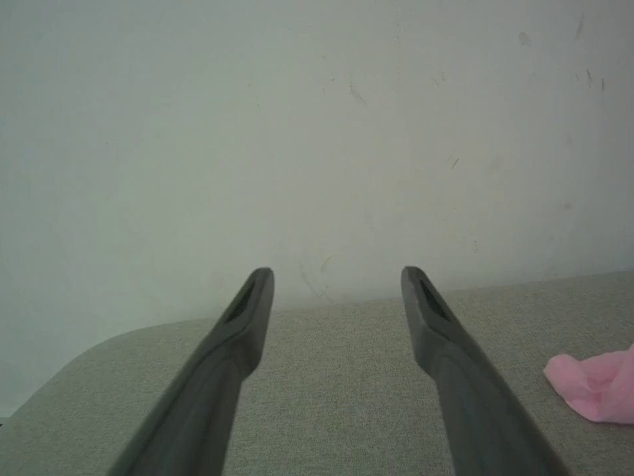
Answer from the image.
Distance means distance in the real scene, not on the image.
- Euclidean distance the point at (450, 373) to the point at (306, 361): 10.1 inches.
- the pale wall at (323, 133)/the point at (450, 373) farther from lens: The pale wall at (323, 133).
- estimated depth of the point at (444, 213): 17.3 inches.
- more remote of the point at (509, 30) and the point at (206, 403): The point at (509, 30).
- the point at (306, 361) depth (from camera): 12.0 inches.
